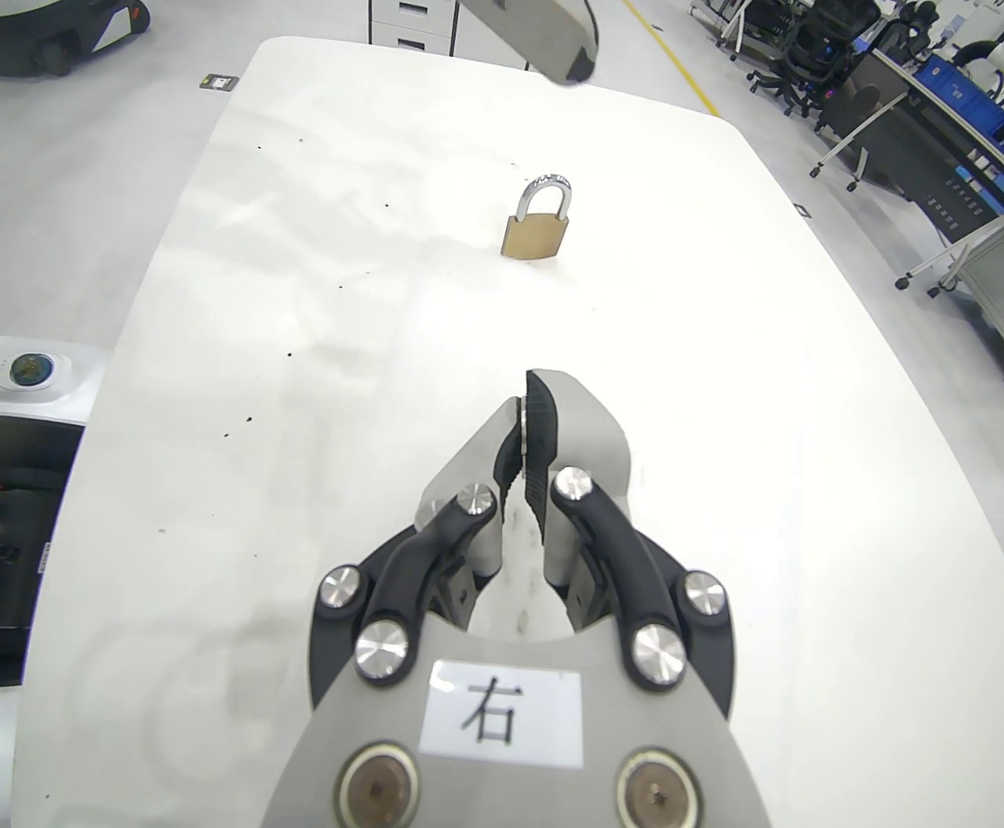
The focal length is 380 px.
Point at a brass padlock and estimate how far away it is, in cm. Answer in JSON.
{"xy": [531, 237], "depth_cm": 26.4}
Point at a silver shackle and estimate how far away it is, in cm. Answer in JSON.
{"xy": [552, 179], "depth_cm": 23.4}
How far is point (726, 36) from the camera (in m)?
3.342
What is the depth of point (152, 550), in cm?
14.7
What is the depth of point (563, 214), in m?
0.257
